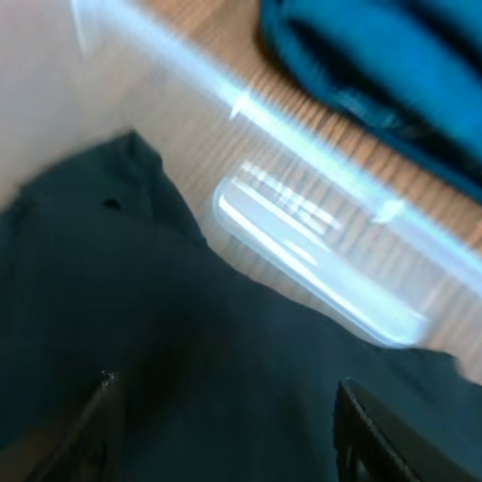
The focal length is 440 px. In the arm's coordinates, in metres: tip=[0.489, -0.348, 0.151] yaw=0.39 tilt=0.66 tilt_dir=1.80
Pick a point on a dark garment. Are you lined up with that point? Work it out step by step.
Dark garment: at (101, 293)
Going straight down, the gripper lands at: (207, 374)
Error right in the image ≈ -0.033 m
Error up in the image ≈ 0.024 m
Image right, in the arm's axes = (cos(yaw), sin(yaw)) = (cos(0.39), sin(0.39)) = (0.925, 0.380)
Image up, in the arm's axes = (-sin(yaw), cos(yaw)) = (-0.380, 0.925)
Move = error right × image right + error up × image up = -0.033 × (0.925, 0.380) + 0.024 × (-0.380, 0.925) = (-0.040, 0.010) m
Goal = tip + move = (0.489, -0.348) + (-0.040, 0.010) = (0.449, -0.338) m
Length of the move = √((-0.040)² + 0.010²) = 0.041 m
Lined up (within 0.02 m)? 0.041 ≥ 0.02, so no
